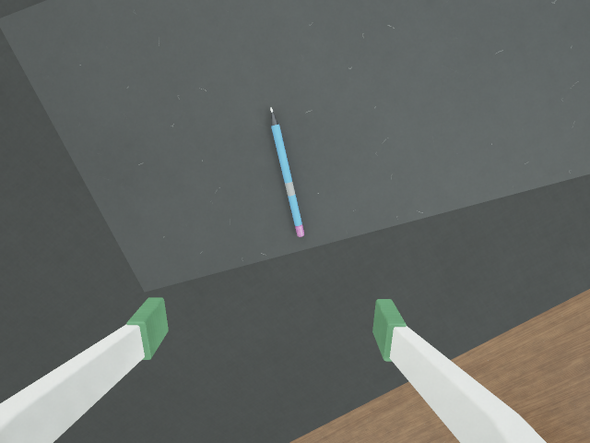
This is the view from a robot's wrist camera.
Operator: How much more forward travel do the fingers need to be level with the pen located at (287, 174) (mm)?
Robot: 158 millimetres
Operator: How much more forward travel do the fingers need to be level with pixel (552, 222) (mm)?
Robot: 165 millimetres
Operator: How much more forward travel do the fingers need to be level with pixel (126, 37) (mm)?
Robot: 162 millimetres
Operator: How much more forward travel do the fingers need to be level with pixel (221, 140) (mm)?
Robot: 165 millimetres
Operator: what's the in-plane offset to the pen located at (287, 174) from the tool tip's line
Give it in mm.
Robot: right 5 millimetres, up 44 millimetres
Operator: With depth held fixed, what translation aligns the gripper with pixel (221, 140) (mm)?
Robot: left 56 millimetres, up 76 millimetres
